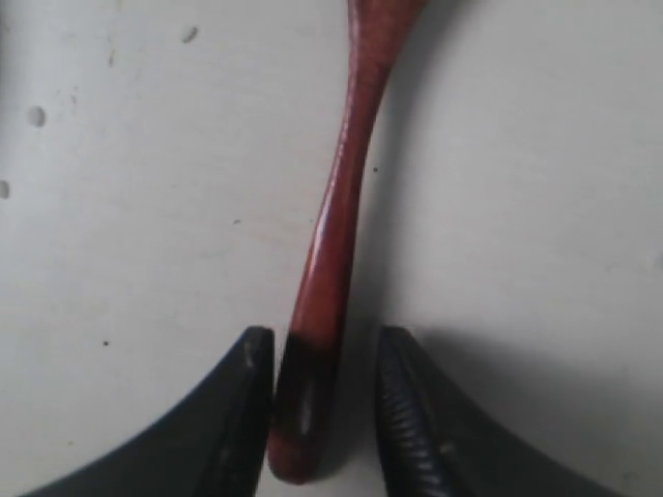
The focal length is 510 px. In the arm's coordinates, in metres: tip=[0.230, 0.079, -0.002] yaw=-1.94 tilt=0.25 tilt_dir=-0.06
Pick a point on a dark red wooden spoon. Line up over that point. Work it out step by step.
Dark red wooden spoon: at (380, 23)
Going straight down, the gripper lands at: (327, 362)
Error right in the image ≈ 0.010 m
Error up in the image ≈ 0.077 m
Image right, in the arm's axes = (cos(yaw), sin(yaw)) = (cos(-1.94), sin(-1.94)) = (-0.361, -0.933)
Image up, in the arm's axes = (-sin(yaw), cos(yaw)) = (0.933, -0.361)
Move = error right × image right + error up × image up = 0.010 × (-0.361, -0.933) + 0.077 × (0.933, -0.361) = (0.068, -0.037) m
Goal = tip + move = (0.230, 0.079) + (0.068, -0.037) = (0.298, 0.042) m
Length of the move = √(0.068² + (-0.037)²) = 0.077 m
Lined up before the move (within 0.02 m)? 0.077 ≥ 0.02, so no
